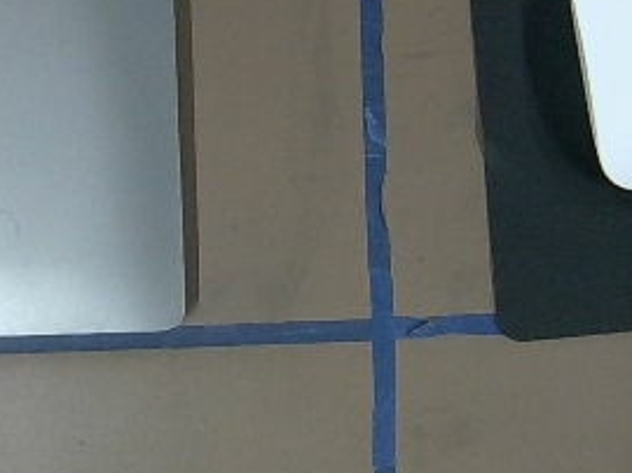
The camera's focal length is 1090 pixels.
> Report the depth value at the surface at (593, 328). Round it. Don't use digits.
Fifty centimetres
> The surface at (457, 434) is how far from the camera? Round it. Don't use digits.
Fifty centimetres
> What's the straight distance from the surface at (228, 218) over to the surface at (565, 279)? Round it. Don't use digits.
Fifteen centimetres
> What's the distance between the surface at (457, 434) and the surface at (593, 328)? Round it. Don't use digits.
Eight centimetres
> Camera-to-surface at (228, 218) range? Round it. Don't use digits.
Forty-eight centimetres
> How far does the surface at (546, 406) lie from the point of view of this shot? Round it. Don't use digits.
Fifty centimetres
